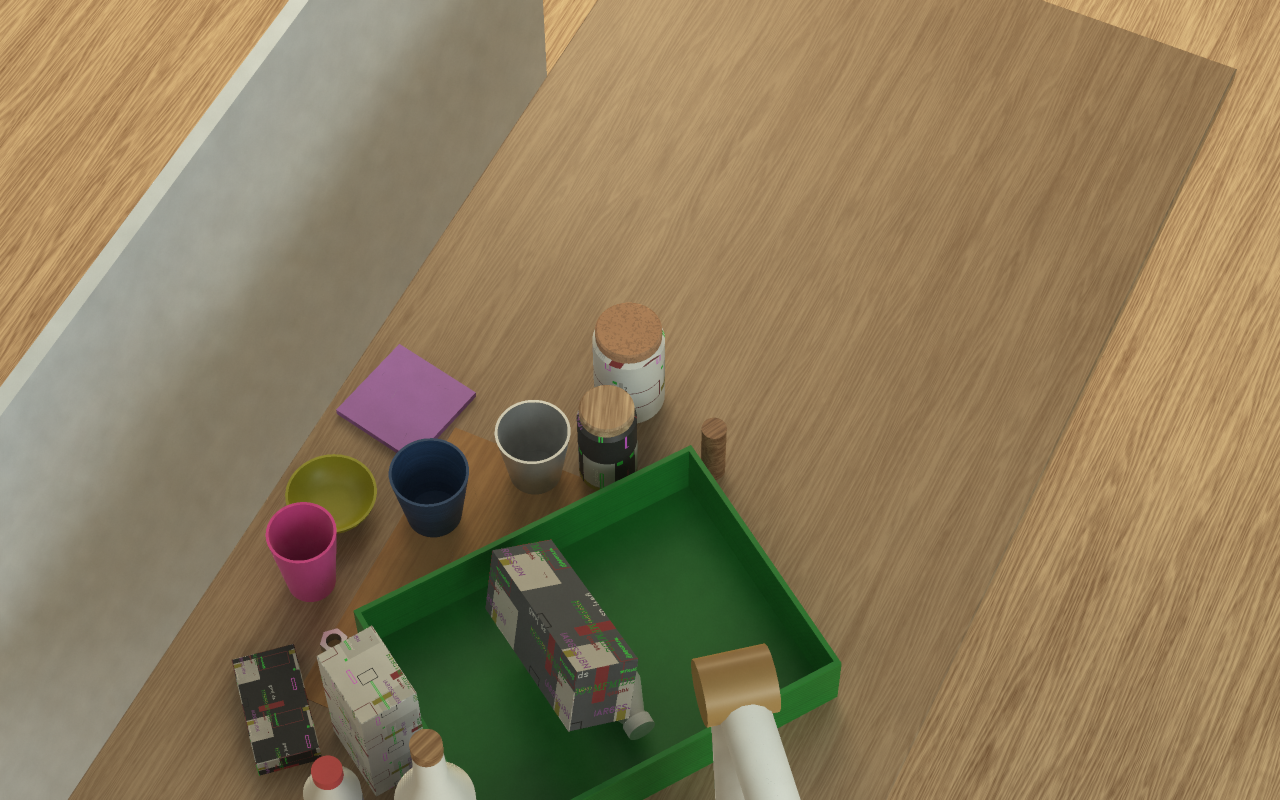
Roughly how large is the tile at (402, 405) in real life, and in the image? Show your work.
Actual size ≈ 10.9 cm
Opposite edges: (373, 437), (437, 369)
Size in pixels = √((437 - 373)² + (437 - 369)²) = 93 px
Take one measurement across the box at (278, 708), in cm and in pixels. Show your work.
Actual size ≈ 6.4 cm
Opposite edges: (245, 717), (307, 702)
Size in pixels = √((307 - 245)² + (717 - 702)²) = 64 px
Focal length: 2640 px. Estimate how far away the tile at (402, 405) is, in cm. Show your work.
Depth = focal length · actual size / size in pixels = 2640 · 10.9 / 93 = 309.4 cm
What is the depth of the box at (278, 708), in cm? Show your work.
Depth = focal length · actual size / size in pixels = 2640 · 6.4 / 64 = 264.0 cm
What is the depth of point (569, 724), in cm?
255.2
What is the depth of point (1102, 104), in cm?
315.1
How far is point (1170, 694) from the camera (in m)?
3.508
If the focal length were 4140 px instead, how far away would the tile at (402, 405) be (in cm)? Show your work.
Depth = focal length · actual size / size in pixels = 4140 · 10.9 / 93 = 485.2 cm
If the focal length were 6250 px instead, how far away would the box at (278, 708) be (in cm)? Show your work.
Depth = focal length · actual size / size in pixels = 6250 · 6.4 / 64 = 625.0 cm
